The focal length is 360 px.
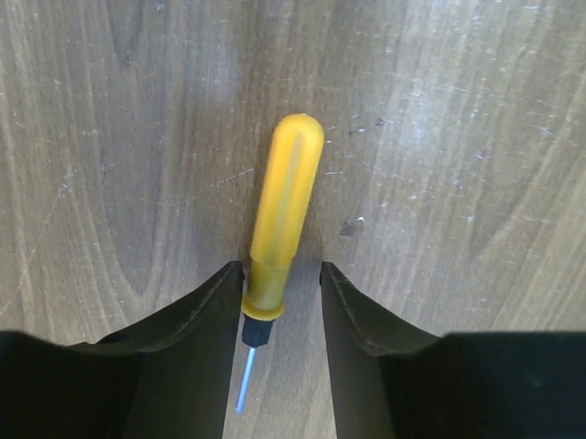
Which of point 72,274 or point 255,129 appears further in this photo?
point 72,274

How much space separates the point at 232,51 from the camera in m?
0.121

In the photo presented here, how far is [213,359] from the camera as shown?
0.318 ft

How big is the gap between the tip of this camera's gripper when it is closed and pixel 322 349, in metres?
0.056

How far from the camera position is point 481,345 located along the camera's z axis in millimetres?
33

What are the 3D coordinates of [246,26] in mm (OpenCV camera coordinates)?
(-16, -65, 118)

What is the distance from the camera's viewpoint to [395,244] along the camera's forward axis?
0.154m

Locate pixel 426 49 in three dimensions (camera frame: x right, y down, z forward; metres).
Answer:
(0.045, -0.060, 0.122)

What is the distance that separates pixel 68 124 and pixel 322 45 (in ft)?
0.315

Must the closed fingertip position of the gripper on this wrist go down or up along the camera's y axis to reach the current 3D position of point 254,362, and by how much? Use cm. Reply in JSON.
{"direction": "down", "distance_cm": 5.1}

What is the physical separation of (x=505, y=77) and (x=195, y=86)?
0.362 ft

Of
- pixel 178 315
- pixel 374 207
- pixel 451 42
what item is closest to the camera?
pixel 178 315

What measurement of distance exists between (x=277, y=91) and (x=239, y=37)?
0.021 metres

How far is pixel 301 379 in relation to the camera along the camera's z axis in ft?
0.611

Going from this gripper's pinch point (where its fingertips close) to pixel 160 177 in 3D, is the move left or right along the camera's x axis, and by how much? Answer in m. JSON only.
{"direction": "left", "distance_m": 0.046}

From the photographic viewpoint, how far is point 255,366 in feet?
0.596

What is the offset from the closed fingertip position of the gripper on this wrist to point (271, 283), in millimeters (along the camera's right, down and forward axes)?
(-3, 5, -7)

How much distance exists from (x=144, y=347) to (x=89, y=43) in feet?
0.353

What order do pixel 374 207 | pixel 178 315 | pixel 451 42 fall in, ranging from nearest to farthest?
pixel 178 315
pixel 451 42
pixel 374 207

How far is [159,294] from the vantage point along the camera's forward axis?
16.2cm

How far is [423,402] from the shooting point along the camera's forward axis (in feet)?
0.125

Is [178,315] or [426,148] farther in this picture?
[426,148]

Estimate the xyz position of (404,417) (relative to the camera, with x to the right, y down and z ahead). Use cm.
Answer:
(1.4, 2.5, 4.5)

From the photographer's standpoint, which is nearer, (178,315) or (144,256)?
(178,315)

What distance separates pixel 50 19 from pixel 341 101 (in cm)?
10.0

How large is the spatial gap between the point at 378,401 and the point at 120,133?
125mm

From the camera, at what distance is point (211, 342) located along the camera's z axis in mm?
95
